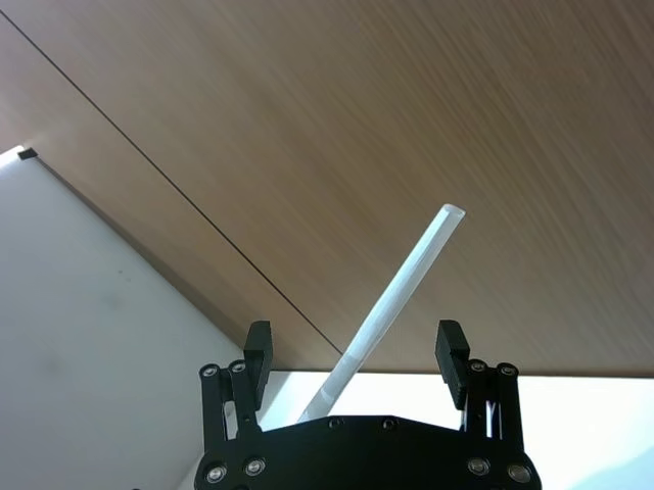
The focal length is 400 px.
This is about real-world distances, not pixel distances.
Q: Based on this photo, what's the distance between the point at (161, 18) and the point at (591, 277)?
A: 0.427 m
Q: Based on this photo, what's the distance between the point at (624, 64) and the point at (589, 88)?
A: 0.019 m
Q: Based on this photo, what's the distance between the point at (542, 270) and the point at (513, 358)?
A: 0.146 m
